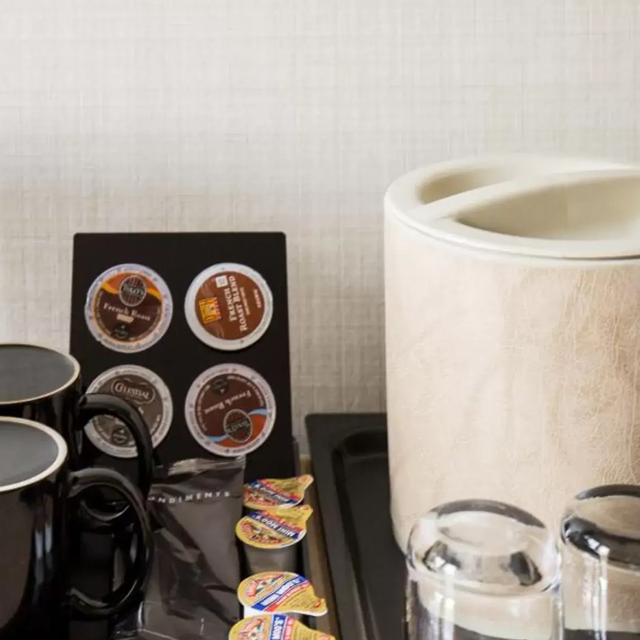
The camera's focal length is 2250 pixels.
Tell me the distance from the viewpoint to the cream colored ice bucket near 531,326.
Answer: 96.8cm
